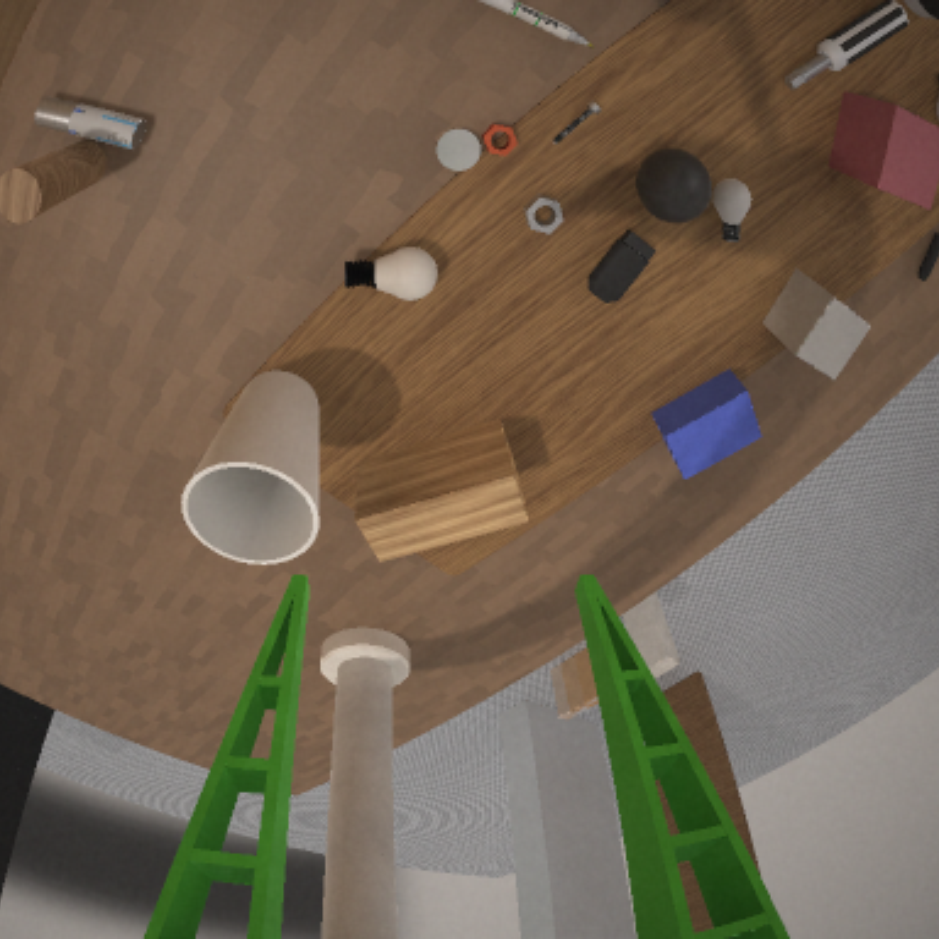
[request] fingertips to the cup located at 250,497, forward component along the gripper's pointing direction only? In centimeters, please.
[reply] Approx. 18.6 cm.
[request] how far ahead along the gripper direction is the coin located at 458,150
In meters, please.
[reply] Estimated 0.243 m.
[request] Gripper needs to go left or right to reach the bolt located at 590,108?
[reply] My answer: right.
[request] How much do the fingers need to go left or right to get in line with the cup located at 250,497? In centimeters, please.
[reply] From here, 10.0 cm to the left.
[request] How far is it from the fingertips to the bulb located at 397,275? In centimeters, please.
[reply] Looks like 21.9 cm.
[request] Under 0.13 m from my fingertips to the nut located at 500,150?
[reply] no
